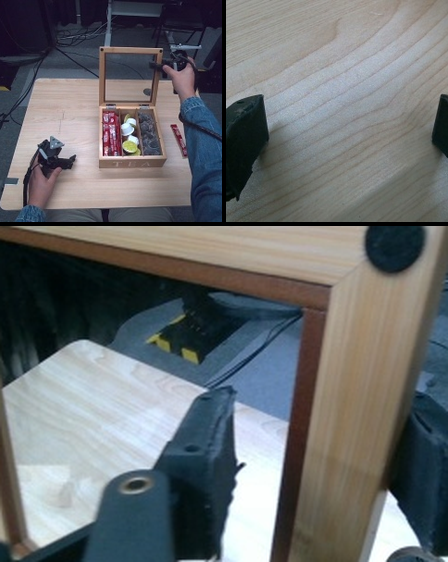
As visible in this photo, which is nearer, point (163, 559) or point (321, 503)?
point (163, 559)

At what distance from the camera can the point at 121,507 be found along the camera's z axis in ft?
0.21

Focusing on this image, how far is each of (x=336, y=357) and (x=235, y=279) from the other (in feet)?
0.09

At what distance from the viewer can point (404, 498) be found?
7.8cm

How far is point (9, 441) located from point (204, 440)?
0.20 m

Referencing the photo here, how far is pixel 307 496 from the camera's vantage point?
0.09m

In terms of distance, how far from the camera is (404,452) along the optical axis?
3.04 inches

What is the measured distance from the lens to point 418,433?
72mm

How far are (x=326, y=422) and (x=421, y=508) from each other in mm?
26

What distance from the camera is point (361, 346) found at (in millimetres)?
68

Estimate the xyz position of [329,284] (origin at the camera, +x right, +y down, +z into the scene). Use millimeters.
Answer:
(20, -20, 68)

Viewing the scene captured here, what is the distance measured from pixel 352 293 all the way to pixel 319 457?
0.115 ft

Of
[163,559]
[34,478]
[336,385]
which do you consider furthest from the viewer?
[34,478]

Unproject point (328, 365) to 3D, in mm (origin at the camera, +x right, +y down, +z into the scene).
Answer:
(21, -6, 73)

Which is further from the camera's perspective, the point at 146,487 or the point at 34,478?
the point at 34,478

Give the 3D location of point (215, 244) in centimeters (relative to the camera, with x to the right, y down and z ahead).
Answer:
(-0.1, -3.1, 8.0)

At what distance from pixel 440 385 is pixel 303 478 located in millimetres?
1310

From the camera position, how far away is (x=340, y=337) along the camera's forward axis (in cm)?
7.0

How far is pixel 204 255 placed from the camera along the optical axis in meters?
0.08

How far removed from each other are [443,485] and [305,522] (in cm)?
3.3

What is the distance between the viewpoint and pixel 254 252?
0.07m

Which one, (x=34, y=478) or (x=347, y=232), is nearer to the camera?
(x=347, y=232)

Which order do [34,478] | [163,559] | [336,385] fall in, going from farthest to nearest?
[34,478], [336,385], [163,559]
